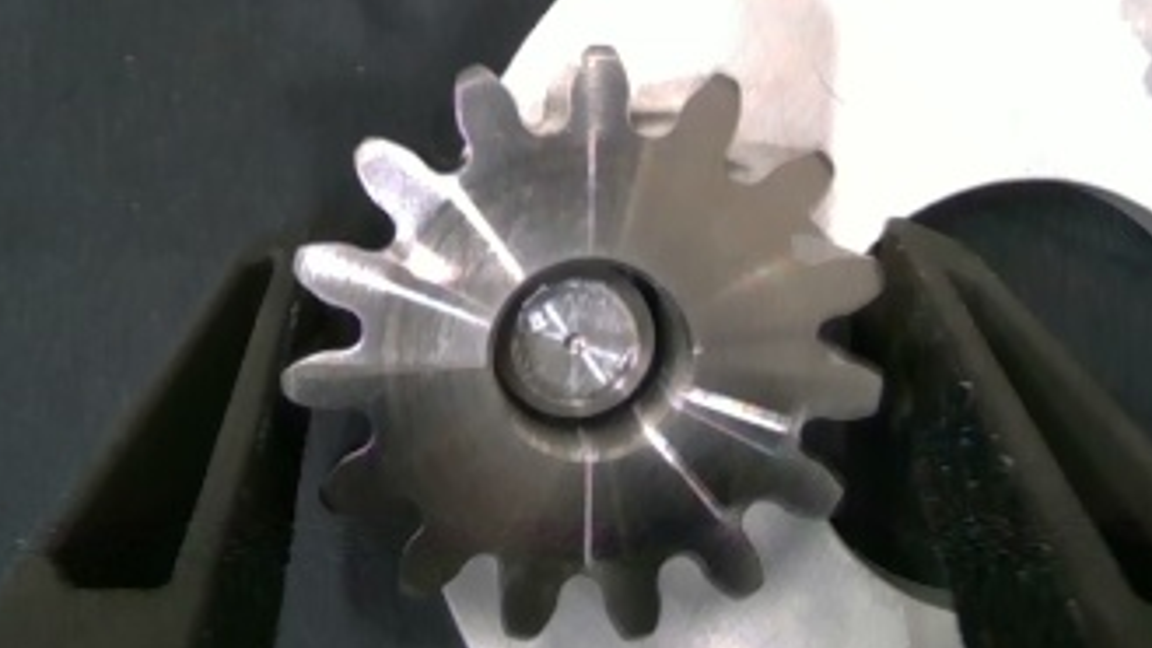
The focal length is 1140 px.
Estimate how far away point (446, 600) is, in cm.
13.5
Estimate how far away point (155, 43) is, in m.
0.128
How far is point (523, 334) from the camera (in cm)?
10.2
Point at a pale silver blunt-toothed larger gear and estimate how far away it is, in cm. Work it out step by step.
Location: (593, 366)
Edges: (575, 574), (591, 49)
Size in the image = √((591 - 575)² + (574 - 49)²) = 525 px
Physical size ≈ 4.7 cm
Distance = focal length · physical size / size in the image = 1140 · 4.7 / 525 = 10.2 cm
